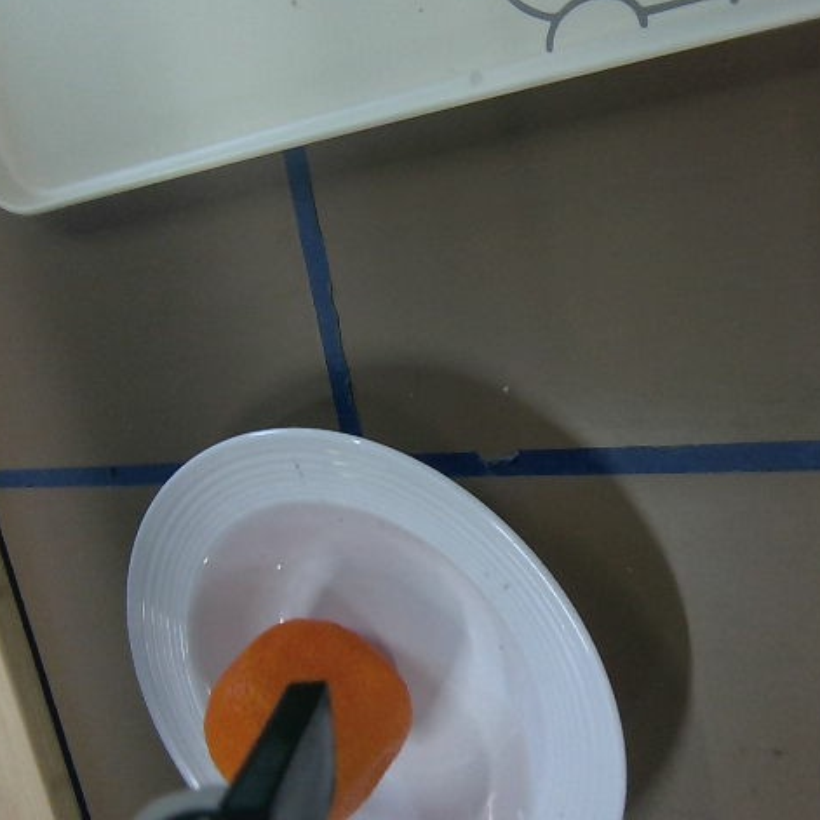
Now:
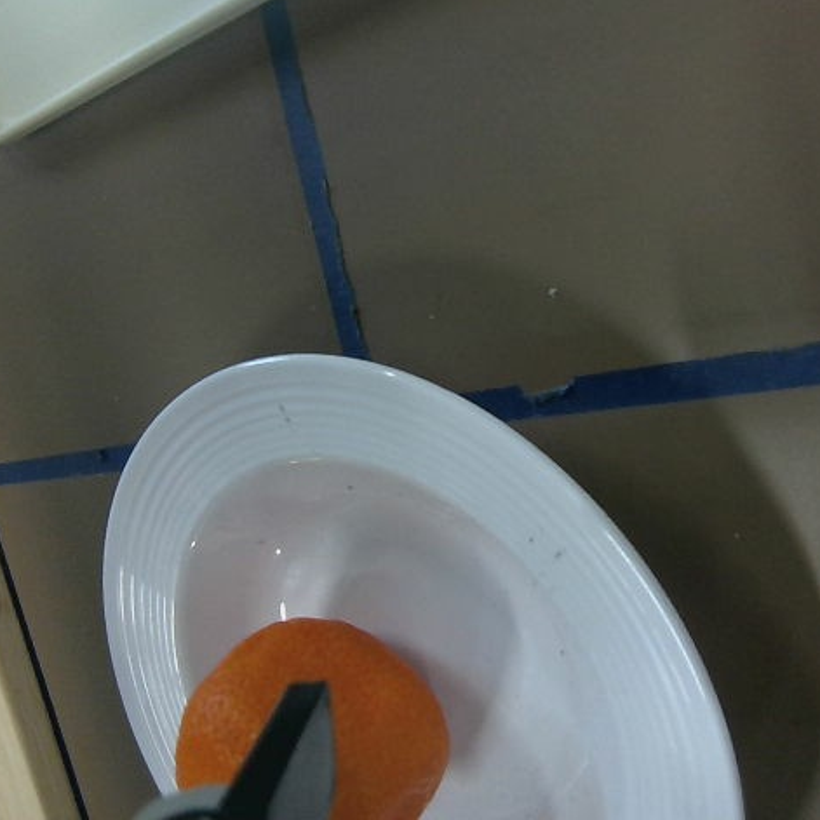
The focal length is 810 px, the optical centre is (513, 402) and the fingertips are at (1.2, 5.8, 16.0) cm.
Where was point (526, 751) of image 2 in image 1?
[469, 718]
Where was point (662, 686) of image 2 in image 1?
[575, 679]
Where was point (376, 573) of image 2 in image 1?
[358, 584]
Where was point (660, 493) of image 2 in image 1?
[577, 537]
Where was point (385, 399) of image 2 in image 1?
[378, 467]
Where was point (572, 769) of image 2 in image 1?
[505, 733]
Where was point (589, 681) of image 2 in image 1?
[522, 672]
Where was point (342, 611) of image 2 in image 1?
[330, 613]
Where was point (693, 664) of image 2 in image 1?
[597, 664]
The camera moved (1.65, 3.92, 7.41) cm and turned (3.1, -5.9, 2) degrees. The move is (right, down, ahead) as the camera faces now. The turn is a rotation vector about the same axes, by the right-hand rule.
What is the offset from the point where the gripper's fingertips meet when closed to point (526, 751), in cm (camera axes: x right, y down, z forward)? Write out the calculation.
Match in image 1: (469, 718)
Lens distortion: small
Corrected for the turn = (469, 718) rotated by (-3.1, 5.9, -2) degrees = (565, 770)
Parallax in x = 565 − 526 = 39 px
Pixels from centre = 565 − 513 = 52 px
Depth = (focal length × move right − pixels from centre × move ahead) / parallax = (810 × 1.65 − 52 × 7.41) / 39 = (1336.5 − 385.32) / 39 = 951.18 / 39 = 24.4 cm
Right of the camera = (x − centre x) × depth / focal length = (526 − 513) × 24.4 / 810 = 0.4 cm
Down from the camera = (y − centre y) × depth / focal length = (751 − 402) × 24.4 / 810 = 10.5 cm
From the fingertips = (right, down, depth) − fingertips = (0.4, 10.5, 24.4) − (1.2, 5.8, 16.0) = (-0.8, 4.7, 8.4) cm
Would the fingertips close on that exact spot? no
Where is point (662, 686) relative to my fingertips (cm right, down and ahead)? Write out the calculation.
Match in image 1: (575, 679)
Lens distortion: small
Corrected for the turn = (575, 679) rotated by (-3.1, 5.9, -2) degrees = (673, 729)
Parallax in y = 729 − 686 = 43 px
Pixels from centre = 729 − 402 = 327 px
Depth = (focal length × move down − pixels from centre × move ahead) / parallax = (810 × 3.92 − 327 × 7.41) / 43 = (3175.2 − 2423.07) / 43 = 752.13 / 43 = 17.5 cm
Right of the camera = (x − centre x) × depth / focal length = (662 − 513) × 17.5 / 810 = 3.2 cm
Down from the camera = (y − centre y) × depth / focal length = (686 − 402) × 17.5 / 810 = 6.1 cm
From the fingertips = (right, down, depth) − fingertips = (3.2, 6.1, 17.5) − (1.2, 5.8, 16.0) = (2.0, 0.3, 1.5) cm
Would the fingertips close on that exact spot? no
